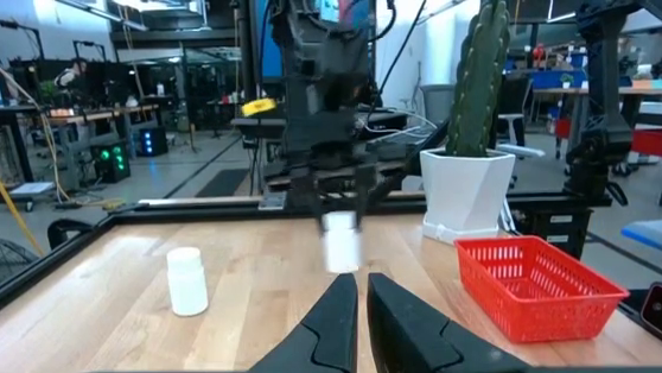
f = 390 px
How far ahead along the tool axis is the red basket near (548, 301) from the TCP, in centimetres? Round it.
22cm
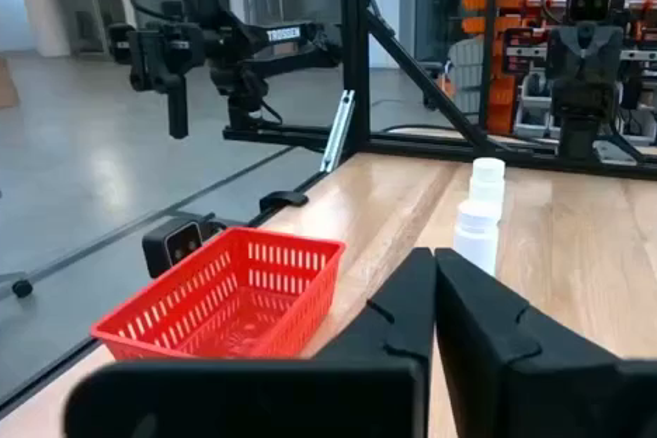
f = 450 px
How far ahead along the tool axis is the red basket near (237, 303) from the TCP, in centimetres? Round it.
23cm
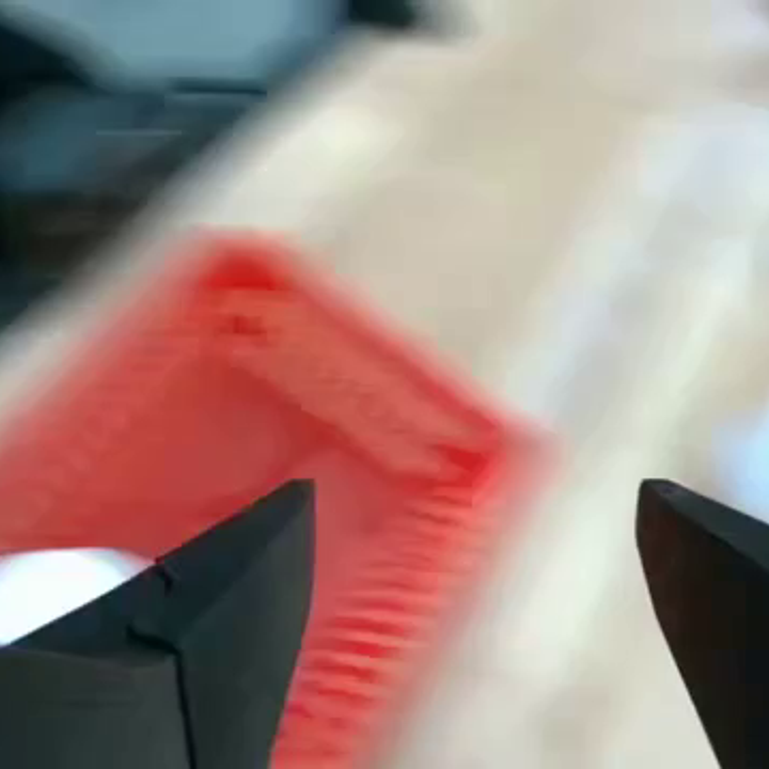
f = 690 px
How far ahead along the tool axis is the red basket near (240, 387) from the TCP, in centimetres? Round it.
13cm
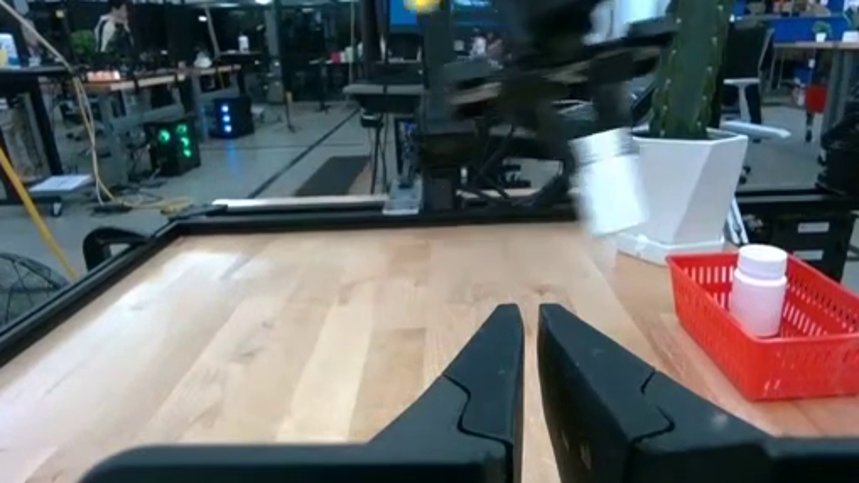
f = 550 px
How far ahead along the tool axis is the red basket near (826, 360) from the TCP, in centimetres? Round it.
22cm
